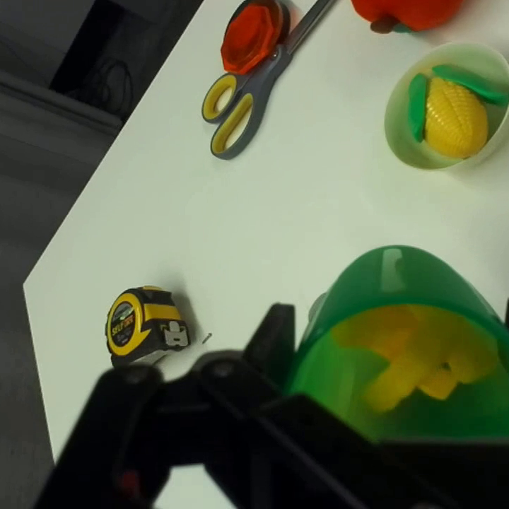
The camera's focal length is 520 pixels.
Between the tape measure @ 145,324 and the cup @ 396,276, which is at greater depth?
The tape measure.
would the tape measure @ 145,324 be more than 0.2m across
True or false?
False.
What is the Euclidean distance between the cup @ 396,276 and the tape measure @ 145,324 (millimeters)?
344mm.
